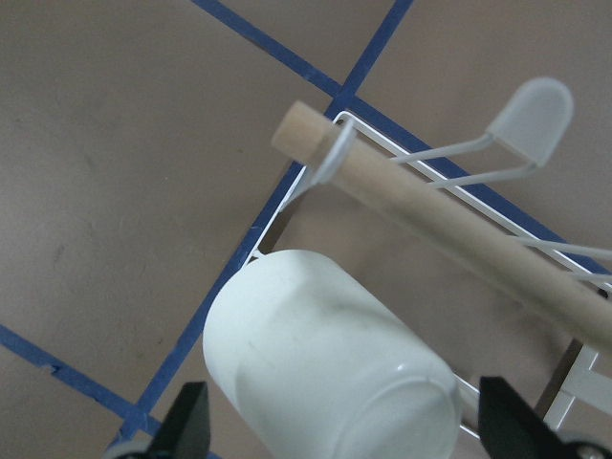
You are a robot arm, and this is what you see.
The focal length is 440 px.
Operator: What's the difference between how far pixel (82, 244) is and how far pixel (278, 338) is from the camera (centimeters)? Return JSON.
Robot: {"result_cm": 12.2}
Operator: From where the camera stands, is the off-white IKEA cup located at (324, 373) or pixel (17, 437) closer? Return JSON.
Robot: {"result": "off-white IKEA cup located at (324, 373)"}
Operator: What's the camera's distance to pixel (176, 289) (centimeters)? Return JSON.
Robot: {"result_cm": 27.3}
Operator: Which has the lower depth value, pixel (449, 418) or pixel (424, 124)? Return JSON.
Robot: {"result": "pixel (449, 418)"}
